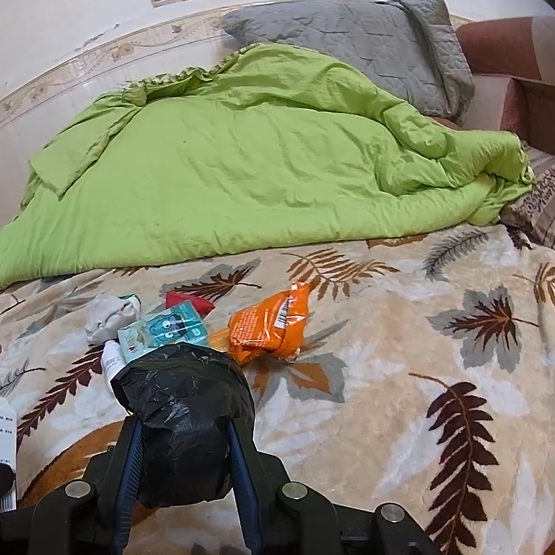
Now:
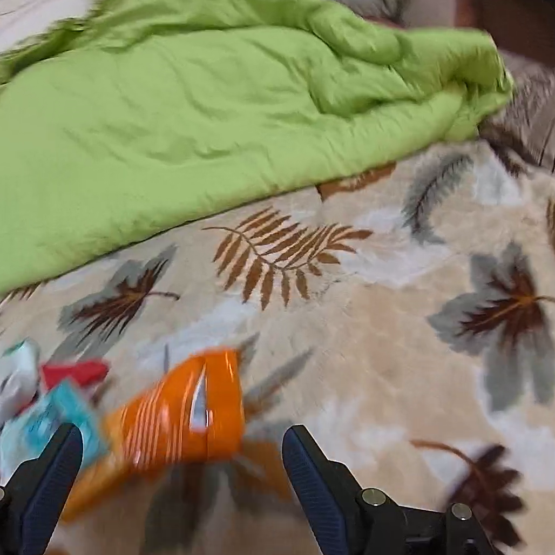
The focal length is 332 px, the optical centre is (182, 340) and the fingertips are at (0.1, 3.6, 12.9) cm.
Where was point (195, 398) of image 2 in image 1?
[280, 311]
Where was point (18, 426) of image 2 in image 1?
[141, 322]
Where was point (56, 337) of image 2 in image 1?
[158, 300]
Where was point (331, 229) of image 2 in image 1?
[370, 262]
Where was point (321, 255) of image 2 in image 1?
[361, 274]
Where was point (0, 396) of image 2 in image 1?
[118, 314]
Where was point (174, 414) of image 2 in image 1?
[265, 318]
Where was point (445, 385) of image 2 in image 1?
[434, 350]
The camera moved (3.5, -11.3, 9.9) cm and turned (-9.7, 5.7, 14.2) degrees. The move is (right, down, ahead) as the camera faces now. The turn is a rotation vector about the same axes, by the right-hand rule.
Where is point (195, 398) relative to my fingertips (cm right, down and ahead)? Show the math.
Same point in image 1: (280, 311)
Lens distortion: small
With the camera's turn undone = (280, 311) rotated by (9.7, -5.7, -14.2) degrees = (231, 235)
Shift in y = 235 - 398 = -163 px
Pixels from centre = 235 - 340 = -105 px
Depth = (focal length * move down - pixels from centre * move ahead) / shift = (332 * (-11.3) - (-105) * 9.9) / (-163) = (-3751.6 - (-1039.5)) / (-163) = -2712.1 / (-163) = 16.6 cm
Right of the camera = (x - centre x) * depth / focal length = (195 - 182) * 16.6 / 332 = 0.7 cm
Down from the camera = (y - centre y) * depth / focal length = (398 - 340) * 16.6 / 332 = 2.9 cm
Offset = (right, down, depth) - fingertips = (0.7, 2.9, 16.6) - (0.1, 3.6, 12.9) = (0.6, -0.7, 3.7) cm
Would closing now pinch that exact spot? no
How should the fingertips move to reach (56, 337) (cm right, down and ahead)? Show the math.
Same point in image 1: (158, 300)
Lens distortion: small
With the camera's turn undone = (158, 300) rotated by (9.7, -5.7, -14.2) degrees = (107, 253)
Shift in y = 253 - 337 = -84 px
Pixels from centre = 253 - 340 = -87 px
Depth = (focal length * move down - pixels from centre * move ahead) / shift = (332 * (-11.3) - (-87) * 9.9) / (-84) = (-3751.6 - (-861.3)) / (-84) = -2890.3 / (-84) = 34.4 cm
Right of the camera ~ -13.7 cm
Down from the camera ~ -0.3 cm
Offset = (right, down, depth) - fingertips = (-13.7, -0.3, 34.4) - (0.1, 3.6, 12.9) = (-13.8, -3.9, 21.5) cm
Would closing now pinch that exact spot? no
